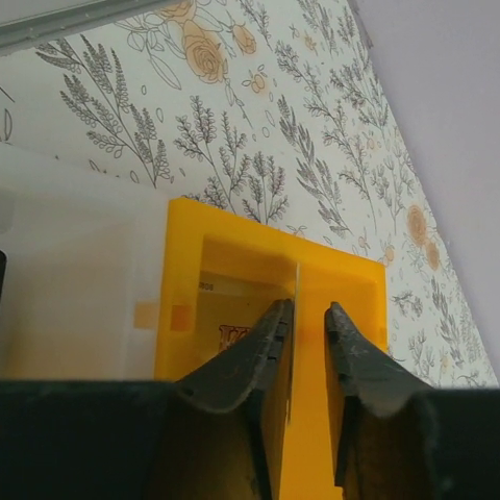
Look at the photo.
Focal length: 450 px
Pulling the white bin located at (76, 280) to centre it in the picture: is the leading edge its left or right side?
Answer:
Right
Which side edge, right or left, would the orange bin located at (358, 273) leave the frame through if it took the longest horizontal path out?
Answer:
Left
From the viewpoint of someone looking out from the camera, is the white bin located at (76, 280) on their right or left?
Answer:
Left
